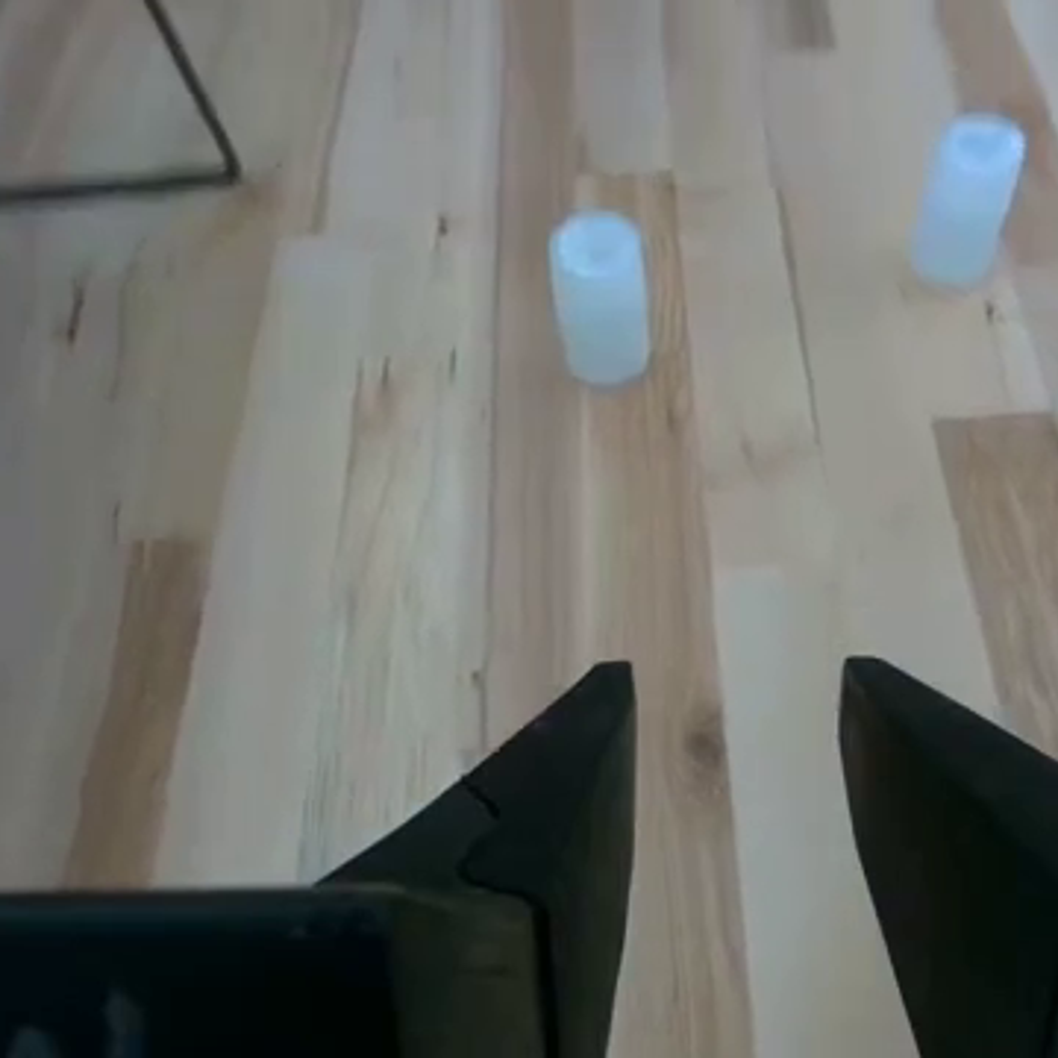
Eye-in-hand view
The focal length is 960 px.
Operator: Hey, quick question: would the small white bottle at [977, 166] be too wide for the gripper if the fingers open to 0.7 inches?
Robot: yes
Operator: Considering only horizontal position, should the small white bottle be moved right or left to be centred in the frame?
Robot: left
